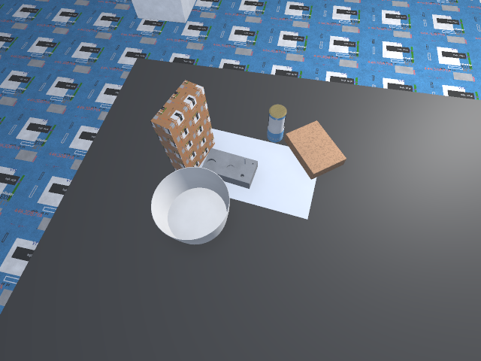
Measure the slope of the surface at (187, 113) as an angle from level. around 89°
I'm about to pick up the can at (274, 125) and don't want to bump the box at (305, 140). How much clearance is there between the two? around 9 millimeters
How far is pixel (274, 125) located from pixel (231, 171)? around 192 millimeters
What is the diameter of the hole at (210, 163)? around 31 millimeters
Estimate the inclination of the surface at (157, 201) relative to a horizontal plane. around 83°
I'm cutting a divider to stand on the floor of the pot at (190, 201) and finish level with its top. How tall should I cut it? around 103 millimeters
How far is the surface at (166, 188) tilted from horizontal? around 82°
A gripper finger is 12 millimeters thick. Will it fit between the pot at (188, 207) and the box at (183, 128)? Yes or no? yes
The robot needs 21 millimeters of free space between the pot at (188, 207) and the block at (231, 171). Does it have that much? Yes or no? yes
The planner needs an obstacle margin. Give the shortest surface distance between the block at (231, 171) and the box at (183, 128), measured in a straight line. around 13 millimeters
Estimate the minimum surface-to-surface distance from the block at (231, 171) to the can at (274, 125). around 105 millimeters
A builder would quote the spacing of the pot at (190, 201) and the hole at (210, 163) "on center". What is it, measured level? around 161 millimeters
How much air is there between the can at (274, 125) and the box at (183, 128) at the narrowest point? around 178 millimeters
